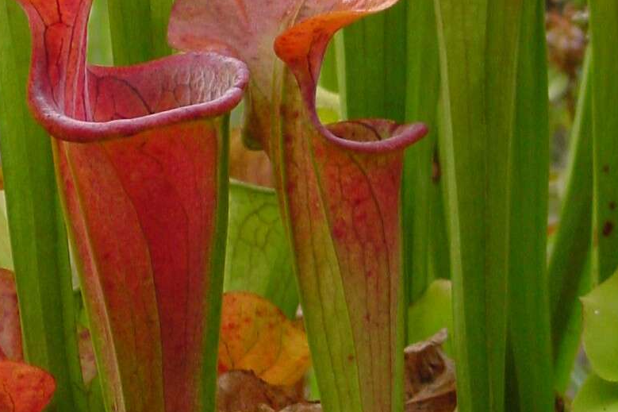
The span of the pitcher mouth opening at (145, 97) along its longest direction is 6.2 cm.
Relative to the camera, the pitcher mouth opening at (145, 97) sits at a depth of 62.8 cm.
